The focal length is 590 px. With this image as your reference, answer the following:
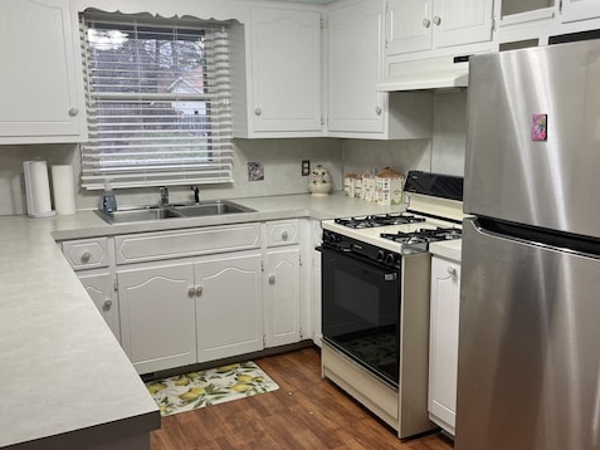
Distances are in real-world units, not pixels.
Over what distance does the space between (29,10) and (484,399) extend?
2863mm

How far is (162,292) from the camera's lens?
3.33 metres

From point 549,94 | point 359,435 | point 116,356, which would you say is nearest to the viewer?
point 116,356

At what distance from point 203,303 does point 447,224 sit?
146 centimetres

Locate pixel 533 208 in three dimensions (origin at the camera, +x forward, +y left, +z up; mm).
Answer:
(1826, -732, 53)

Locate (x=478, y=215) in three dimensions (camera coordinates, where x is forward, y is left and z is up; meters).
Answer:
(2.08, -0.64, 0.03)

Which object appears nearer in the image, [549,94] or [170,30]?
[549,94]

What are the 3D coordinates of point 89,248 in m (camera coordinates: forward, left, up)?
(3.12, 1.09, -0.12)

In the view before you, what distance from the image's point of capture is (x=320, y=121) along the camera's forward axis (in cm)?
395

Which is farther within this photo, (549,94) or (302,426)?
(302,426)

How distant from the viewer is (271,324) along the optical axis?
3.66 metres

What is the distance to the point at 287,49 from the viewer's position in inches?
149

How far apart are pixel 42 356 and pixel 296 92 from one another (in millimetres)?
2735

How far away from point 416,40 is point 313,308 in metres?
1.69

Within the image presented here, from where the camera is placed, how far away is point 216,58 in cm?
388

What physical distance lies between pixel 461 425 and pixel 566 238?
0.90 m

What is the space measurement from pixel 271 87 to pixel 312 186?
77cm

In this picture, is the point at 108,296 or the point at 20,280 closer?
the point at 20,280

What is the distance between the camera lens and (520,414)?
1940 mm

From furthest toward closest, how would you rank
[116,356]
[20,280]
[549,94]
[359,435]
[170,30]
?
1. [170,30]
2. [359,435]
3. [20,280]
4. [549,94]
5. [116,356]

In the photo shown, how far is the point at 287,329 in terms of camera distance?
3.73 m

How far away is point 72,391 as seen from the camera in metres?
1.26

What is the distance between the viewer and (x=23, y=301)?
187cm
